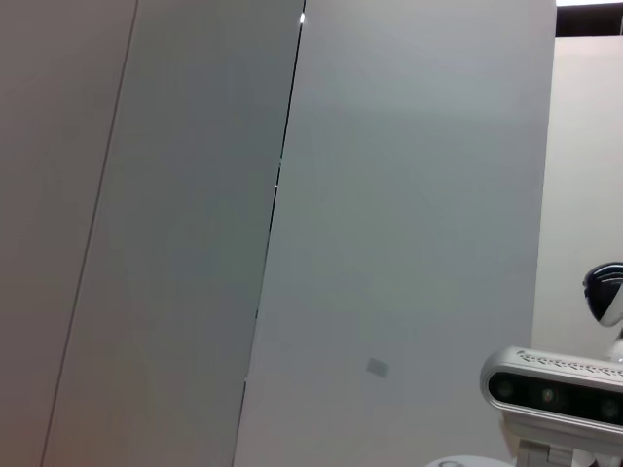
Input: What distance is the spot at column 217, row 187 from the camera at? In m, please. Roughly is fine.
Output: 0.77 metres from the camera.
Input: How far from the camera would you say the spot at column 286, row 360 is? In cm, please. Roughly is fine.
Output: 89 centimetres.
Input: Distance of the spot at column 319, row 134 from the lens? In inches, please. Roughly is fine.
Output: Close to 37 inches.
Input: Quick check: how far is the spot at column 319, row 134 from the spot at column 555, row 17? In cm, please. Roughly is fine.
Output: roughly 39 centimetres
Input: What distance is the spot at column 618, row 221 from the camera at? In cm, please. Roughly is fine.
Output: The spot at column 618, row 221 sits about 274 centimetres away.
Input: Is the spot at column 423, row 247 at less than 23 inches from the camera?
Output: no
